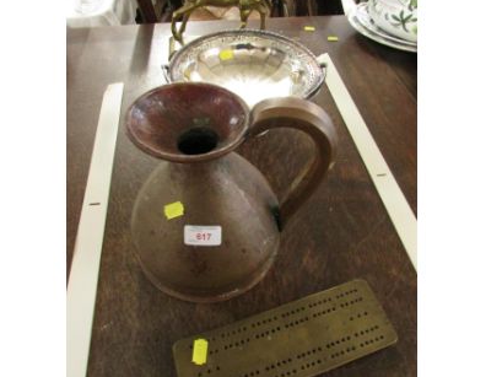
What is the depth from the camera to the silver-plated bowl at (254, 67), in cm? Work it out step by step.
Edge pixels: (176, 49), (319, 89)
Real span across the line of sight ≈ 33.3 cm
Span in the image = sqrt((319 - 176)^2 + (89 - 49)^2) = 148 px
Focal length ≈ 380 px
Distance = focal length * real span / span in the image = 380 * 33.3 / 148 = 85.5 cm
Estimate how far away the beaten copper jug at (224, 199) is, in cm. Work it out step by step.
Edge pixels: (216, 84), (216, 301)
Real span across the line of sight ≈ 24.6 cm
Span in the image = 301 - 84 = 217 px
Distance = focal length * real span / span in the image = 380 * 24.6 / 217 = 43.1 cm
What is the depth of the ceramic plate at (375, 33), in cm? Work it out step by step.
Edge pixels: (357, 5), (415, 53)
Real span across the line of sight ≈ 20.6 cm
Span in the image = sqrt((415 - 357)^2 + (53 - 5)^2) = 75 px
Distance = focal length * real span / span in the image = 380 * 20.6 / 75 = 104.4 cm
